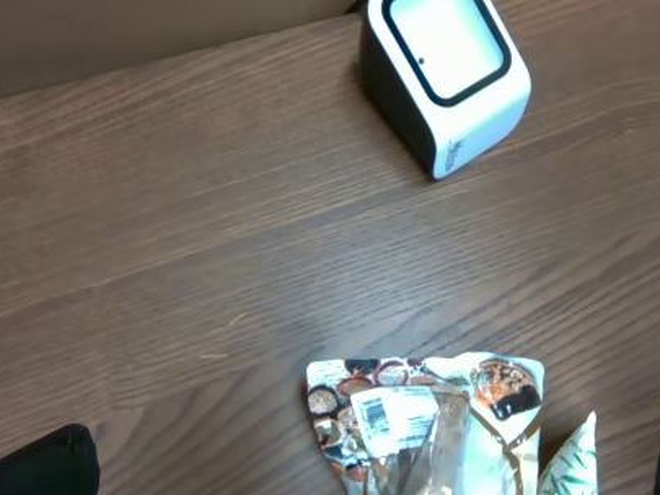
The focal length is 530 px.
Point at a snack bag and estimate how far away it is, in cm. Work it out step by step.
Location: (426, 424)
Endpoints: (326, 456), (536, 456)
Apparent size = 536 - 326 = 210 px
Physical size ≈ 13.1 cm
Distance from the camera = focal length × physical size / apparent size = 530 × 13.1 / 210 = 33.1 cm
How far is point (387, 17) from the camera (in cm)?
34.0
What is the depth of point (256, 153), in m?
0.400
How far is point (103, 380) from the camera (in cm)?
34.5
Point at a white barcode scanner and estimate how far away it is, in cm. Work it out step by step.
Location: (444, 72)
Endpoints: (374, 102), (505, 27)
Apparent size = √((505 - 374)² + (102 - 27)²) = 151 px
Physical size ≈ 10.5 cm
Distance from the camera = focal length × physical size / apparent size = 530 × 10.5 / 151 = 36.9 cm
